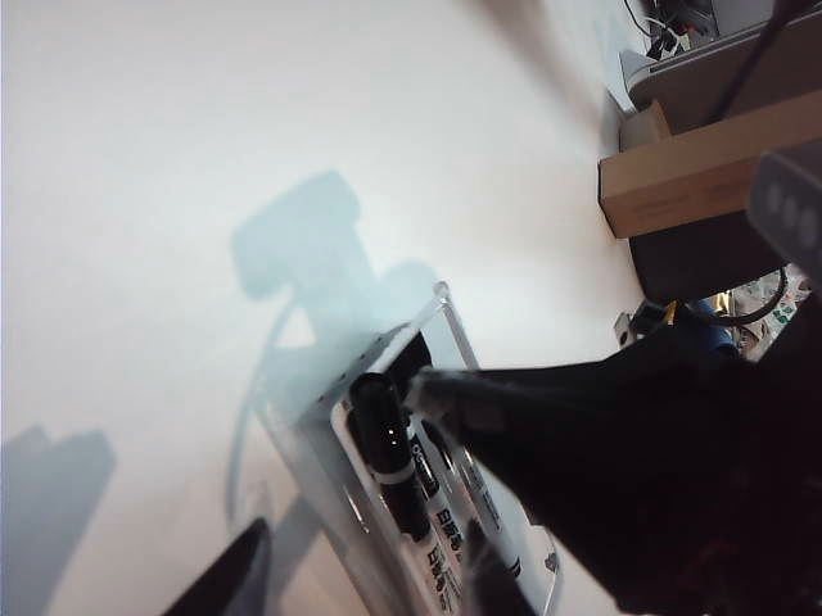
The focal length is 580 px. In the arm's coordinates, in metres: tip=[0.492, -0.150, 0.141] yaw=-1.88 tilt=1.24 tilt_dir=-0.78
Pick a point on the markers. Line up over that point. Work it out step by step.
Markers: at (392, 463)
Where the gripper would land: (77, 565)
Error right in the picture ≈ 0.070 m
Error up in the picture ≈ 0.034 m
Picture right, in the arm's axes = (cos(yaw), sin(yaw)) = (cos(-1.88), sin(-1.88)) = (-0.304, -0.953)
Picture up, in the arm's axes = (-sin(yaw), cos(yaw)) = (0.953, -0.304)
Move = error right × picture right + error up × picture up = 0.070 × (-0.304, -0.953) + 0.034 × (0.953, -0.304) = (0.011, -0.077) m
Goal = tip + move = (0.492, -0.150) + (0.011, -0.077) = (0.503, -0.227) m
Length of the move = √(0.011² + (-0.077)²) = 0.078 m
Lined up before the move (within 0.02 m)? 0.078 ≥ 0.02, so no
